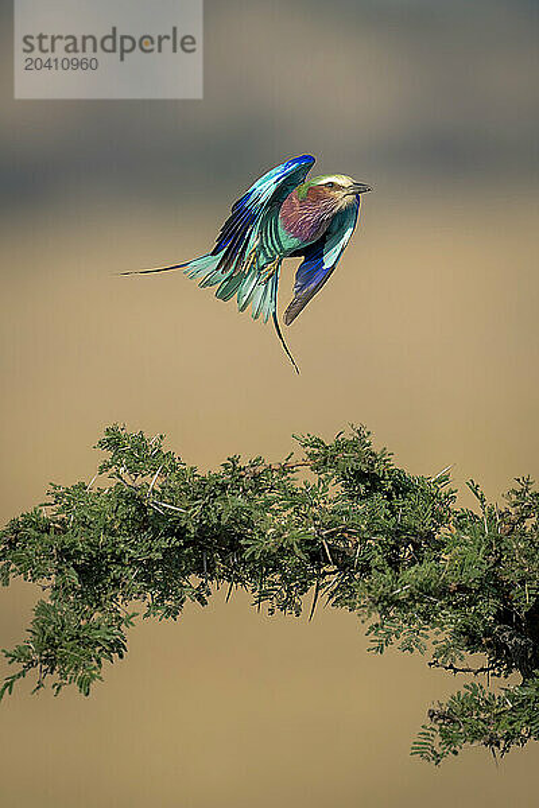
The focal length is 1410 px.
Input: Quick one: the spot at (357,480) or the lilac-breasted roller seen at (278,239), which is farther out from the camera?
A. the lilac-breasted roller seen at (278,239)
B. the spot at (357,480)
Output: A. the lilac-breasted roller seen at (278,239)
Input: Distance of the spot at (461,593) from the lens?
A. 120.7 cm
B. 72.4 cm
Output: A. 120.7 cm
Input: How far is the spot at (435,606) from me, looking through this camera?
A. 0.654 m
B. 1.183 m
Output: B. 1.183 m
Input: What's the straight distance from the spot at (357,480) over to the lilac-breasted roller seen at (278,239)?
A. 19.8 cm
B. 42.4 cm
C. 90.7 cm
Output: B. 42.4 cm
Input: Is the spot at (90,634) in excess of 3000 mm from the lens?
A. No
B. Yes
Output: A. No
